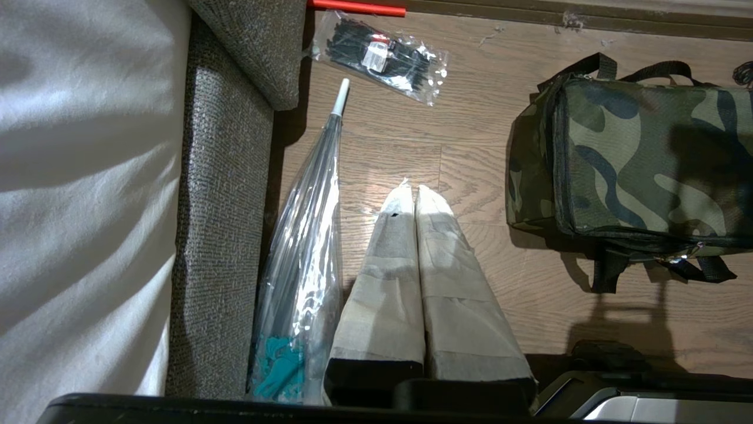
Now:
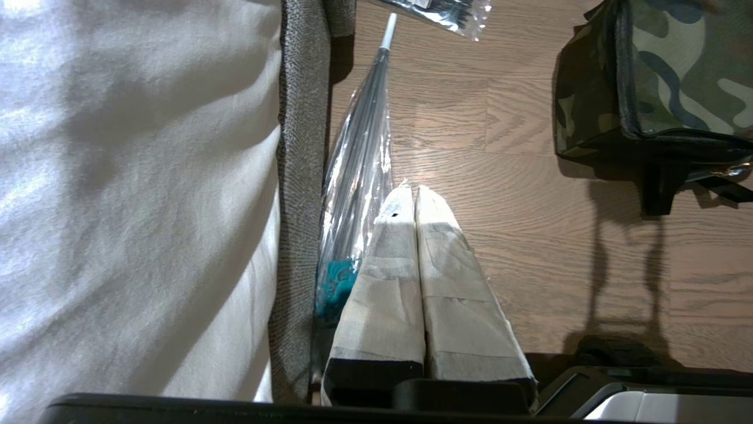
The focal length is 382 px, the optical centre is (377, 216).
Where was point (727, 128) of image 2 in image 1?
[662, 223]
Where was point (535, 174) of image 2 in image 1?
[486, 244]
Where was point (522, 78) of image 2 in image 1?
[476, 145]
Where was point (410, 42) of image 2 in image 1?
[364, 105]
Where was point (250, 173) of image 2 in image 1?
[111, 341]
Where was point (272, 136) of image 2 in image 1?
[155, 279]
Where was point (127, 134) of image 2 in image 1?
out of view
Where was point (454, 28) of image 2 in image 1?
[409, 92]
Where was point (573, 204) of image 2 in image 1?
[523, 275]
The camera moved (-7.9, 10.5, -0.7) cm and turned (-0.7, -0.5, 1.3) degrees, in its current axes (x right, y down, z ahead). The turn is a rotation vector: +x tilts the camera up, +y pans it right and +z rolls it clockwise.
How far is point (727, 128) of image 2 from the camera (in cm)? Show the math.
Match in image 1: (662, 223)
Lens distortion: small
Without the rotation = (662, 223) rotated by (0.7, 0.5, -1.3) degrees = (667, 212)
Disparity in y = 212 - 128 = 84 px
Pixels from centre = 212 - 216 = -4 px
Depth = (focal length * move down - pixels from centre * move ahead) / disparity = (382 * 10.5 - (-4) * (-0.7)) / 84 = (4011 - 2.8) / 84 = 4008.2 / 84 = 47.7 cm
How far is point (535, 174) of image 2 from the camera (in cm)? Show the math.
Match in image 1: (486, 244)
Lens distortion: small
Without the rotation = (486, 244) rotated by (0.7, 0.5, -1.3) degrees = (490, 237)
Disparity in y = 237 - 174 = 63 px
Pixels from centre = 237 - 216 = 21 px
Depth = (focal length * move down - pixels from centre * move ahead) / disparity = (382 * 10.5 - 21 * (-0.7)) / 63 = (4011 - (-14.7)) / 63 = 4025.7 / 63 = 63.9 cm
